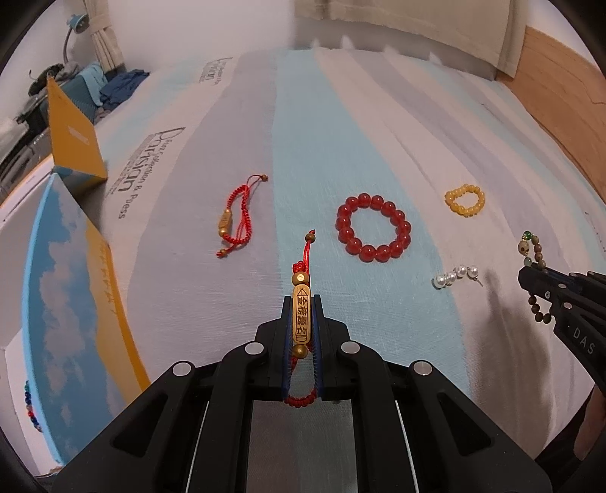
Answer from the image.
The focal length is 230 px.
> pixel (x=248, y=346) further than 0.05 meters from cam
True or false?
true
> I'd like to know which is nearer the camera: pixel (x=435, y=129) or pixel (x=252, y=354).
pixel (x=252, y=354)
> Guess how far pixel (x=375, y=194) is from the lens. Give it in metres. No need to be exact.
around 0.24 meters
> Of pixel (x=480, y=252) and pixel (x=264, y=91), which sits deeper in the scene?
pixel (x=264, y=91)
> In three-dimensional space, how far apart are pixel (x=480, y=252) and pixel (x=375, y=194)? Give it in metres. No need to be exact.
around 0.13 meters
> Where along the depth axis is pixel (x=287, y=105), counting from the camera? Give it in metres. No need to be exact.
around 0.40 meters
